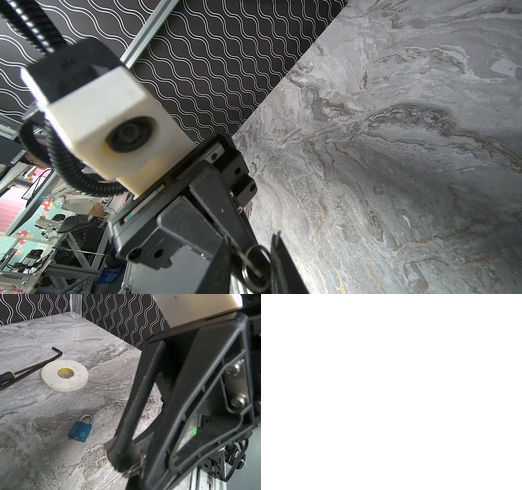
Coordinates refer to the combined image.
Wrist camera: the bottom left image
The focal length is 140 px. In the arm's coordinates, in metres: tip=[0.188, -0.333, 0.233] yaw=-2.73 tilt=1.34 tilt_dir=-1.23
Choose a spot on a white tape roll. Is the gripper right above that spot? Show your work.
White tape roll: at (64, 374)
Spot straight below the gripper: (143, 469)
Offset right in the picture ≈ -0.177 m
Offset up in the picture ≈ 0.298 m
Picture right, in the arm's axes = (cos(yaw), sin(yaw)) = (cos(-2.73), sin(-2.73)) = (-0.916, -0.400)
Picture up, in the arm's axes = (-sin(yaw), cos(yaw)) = (0.400, -0.916)
Move = offset right × picture right + offset up × picture up = -0.177 × (-0.916, -0.400) + 0.298 × (0.400, -0.916) = (0.281, -0.202) m
Goal = tip + move = (0.188, -0.333) + (0.281, -0.202) = (0.469, -0.535) m
Distance to move = √(0.281² + (-0.202)²) = 0.346 m
Lined up (within 0.02 m)? 0.346 ≥ 0.02, so no
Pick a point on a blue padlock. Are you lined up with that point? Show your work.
Blue padlock: at (80, 429)
Spot straight below the gripper: (143, 469)
Offset right in the picture ≈ -0.082 m
Offset up in the picture ≈ 0.142 m
Picture right, in the arm's axes = (cos(yaw), sin(yaw)) = (cos(-2.73), sin(-2.73)) = (-0.916, -0.400)
Picture up, in the arm's axes = (-sin(yaw), cos(yaw)) = (0.400, -0.916)
Move = offset right × picture right + offset up × picture up = -0.082 × (-0.916, -0.400) + 0.142 × (0.400, -0.916) = (0.132, -0.097) m
Goal = tip + move = (0.188, -0.333) + (0.132, -0.097) = (0.320, -0.430) m
Distance to move = √(0.132² + (-0.097)²) = 0.164 m
Lined up (within 0.02 m)? 0.164 ≥ 0.02, so no
